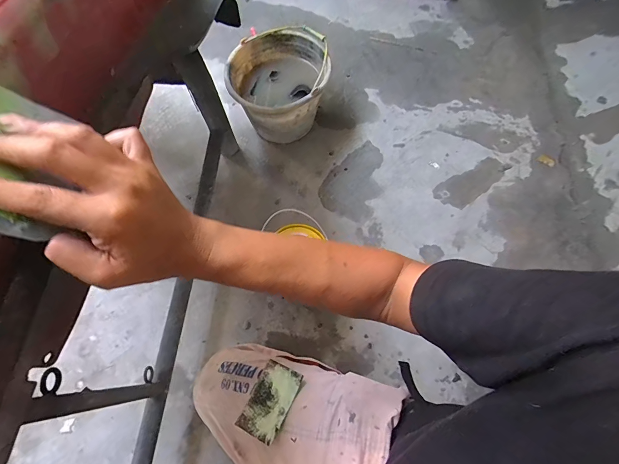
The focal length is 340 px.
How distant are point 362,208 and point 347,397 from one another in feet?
1.911

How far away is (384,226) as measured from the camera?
3.228 ft

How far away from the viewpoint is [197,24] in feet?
2.085

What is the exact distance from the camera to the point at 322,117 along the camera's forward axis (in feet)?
3.690

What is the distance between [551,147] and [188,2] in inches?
42.33

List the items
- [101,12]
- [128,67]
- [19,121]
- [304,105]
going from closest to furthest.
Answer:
[19,121]
[101,12]
[128,67]
[304,105]

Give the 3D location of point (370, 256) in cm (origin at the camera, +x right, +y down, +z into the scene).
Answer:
(7.1, 2.8, 39.2)

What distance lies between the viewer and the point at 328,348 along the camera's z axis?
0.870m

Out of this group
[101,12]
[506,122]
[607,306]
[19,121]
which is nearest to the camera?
[607,306]

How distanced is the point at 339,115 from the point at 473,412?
0.980 m

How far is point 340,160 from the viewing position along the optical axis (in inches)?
42.39

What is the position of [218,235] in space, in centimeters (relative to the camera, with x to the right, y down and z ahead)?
(-8.6, 0.3, 32.1)

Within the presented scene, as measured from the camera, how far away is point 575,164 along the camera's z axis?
1017 mm

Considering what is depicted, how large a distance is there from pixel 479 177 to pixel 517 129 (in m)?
0.222

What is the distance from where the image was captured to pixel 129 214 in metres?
0.244

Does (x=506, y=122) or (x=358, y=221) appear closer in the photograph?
(x=358, y=221)

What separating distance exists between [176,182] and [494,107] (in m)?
1.094

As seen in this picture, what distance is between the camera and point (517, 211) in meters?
1.006

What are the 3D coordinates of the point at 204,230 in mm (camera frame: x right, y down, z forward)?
(-98, -2, 315)

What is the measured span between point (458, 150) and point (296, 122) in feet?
1.706

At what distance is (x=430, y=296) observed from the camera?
0.326 m

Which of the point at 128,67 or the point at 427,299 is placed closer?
the point at 427,299

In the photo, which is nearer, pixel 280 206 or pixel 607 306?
pixel 607 306
